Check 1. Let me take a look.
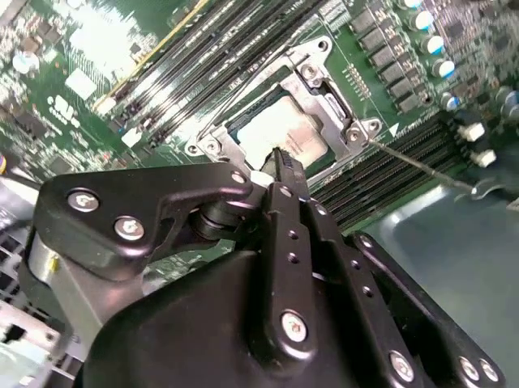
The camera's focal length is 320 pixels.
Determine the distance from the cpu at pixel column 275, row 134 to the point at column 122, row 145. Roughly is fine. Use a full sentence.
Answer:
A string stretched from the cpu at pixel column 275, row 134 to the point at column 122, row 145 would measure 10 cm.
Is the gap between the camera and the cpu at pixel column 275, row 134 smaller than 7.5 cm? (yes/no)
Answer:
No
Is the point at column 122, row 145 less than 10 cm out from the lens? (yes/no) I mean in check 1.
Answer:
No
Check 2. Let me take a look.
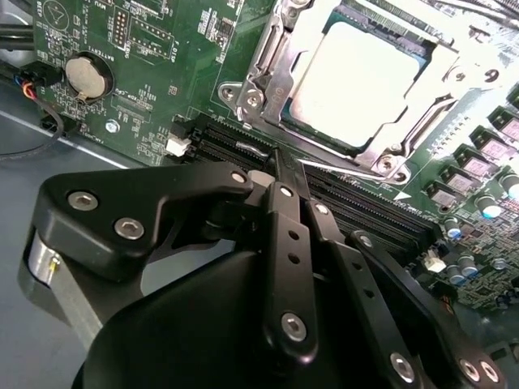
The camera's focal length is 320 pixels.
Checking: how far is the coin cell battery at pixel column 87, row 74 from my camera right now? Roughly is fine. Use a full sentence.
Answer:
The camera depth at the coin cell battery at pixel column 87, row 74 is 15 cm.
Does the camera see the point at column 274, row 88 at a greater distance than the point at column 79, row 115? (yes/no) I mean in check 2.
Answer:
No
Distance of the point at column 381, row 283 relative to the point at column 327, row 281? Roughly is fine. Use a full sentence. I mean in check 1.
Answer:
The vector from the point at column 327, row 281 to the point at column 381, row 283 has a length of 3 cm.
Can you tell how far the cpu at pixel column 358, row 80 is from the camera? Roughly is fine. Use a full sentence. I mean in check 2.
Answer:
The distance between the lens and the cpu at pixel column 358, row 80 is 13 cm.
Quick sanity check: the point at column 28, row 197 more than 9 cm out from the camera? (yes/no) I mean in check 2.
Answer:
Yes
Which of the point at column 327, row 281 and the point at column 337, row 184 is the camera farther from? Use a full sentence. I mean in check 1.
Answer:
Given the point at column 327, row 281 and the point at column 337, row 184, the farther one from the lens is the point at column 337, row 184.
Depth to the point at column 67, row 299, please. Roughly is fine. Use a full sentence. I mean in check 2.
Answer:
The estimated depth of the point at column 67, row 299 from the camera is 7 cm.
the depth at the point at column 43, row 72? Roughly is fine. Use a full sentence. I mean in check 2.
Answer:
From the lens, the point at column 43, row 72 is about 15 cm away.
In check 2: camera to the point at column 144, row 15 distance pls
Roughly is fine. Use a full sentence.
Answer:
Along the camera's viewing axis, the point at column 144, row 15 is 14 cm out.
